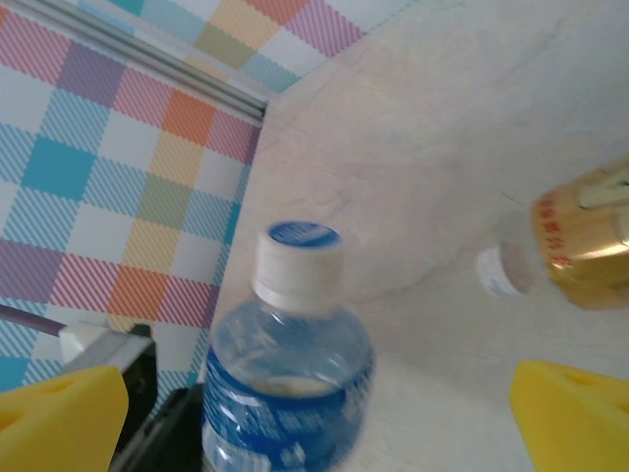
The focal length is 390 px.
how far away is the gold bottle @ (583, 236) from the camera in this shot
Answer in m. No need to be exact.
Approx. 0.17 m.
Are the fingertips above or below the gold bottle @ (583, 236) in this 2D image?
Below.
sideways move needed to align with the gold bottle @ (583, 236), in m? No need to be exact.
Right by 0.12 m.
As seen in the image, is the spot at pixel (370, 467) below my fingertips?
Yes.
